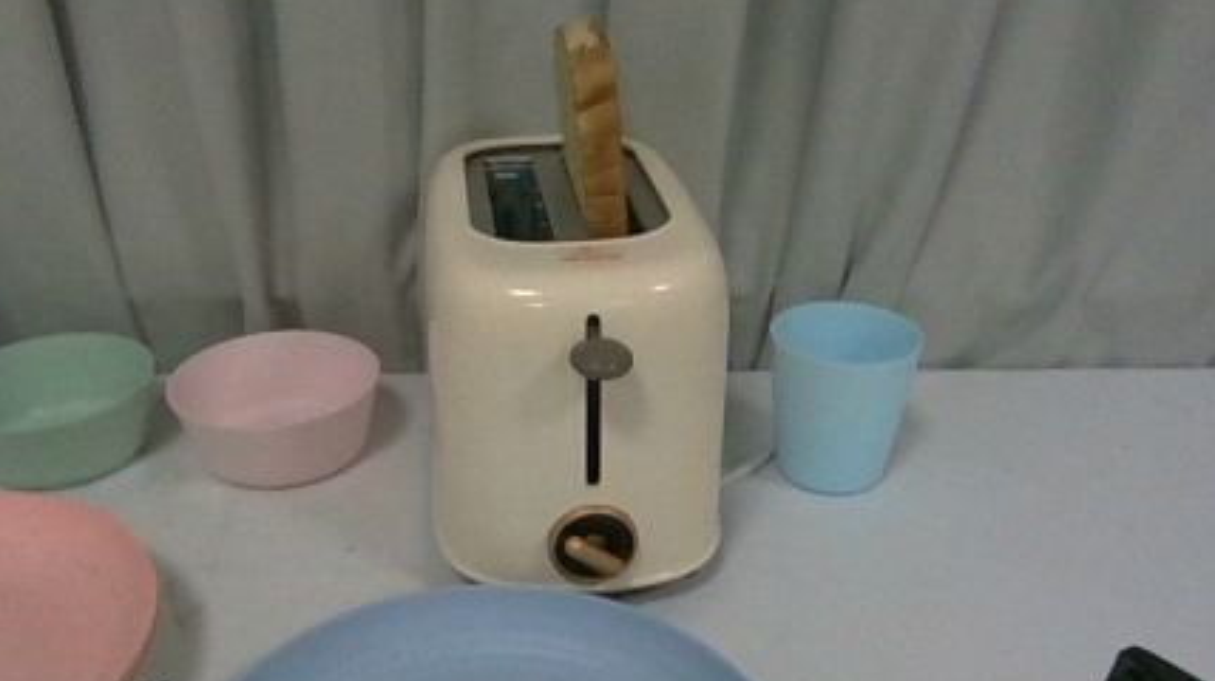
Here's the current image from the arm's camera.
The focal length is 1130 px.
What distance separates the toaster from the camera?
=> Approx. 45.0 cm.
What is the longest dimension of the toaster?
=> Approx. 18.4 cm.
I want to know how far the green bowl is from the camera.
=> Approx. 60.3 cm.
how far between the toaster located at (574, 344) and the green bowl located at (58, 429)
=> Approx. 30.8 cm.
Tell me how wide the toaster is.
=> Approx. 12.7 cm.
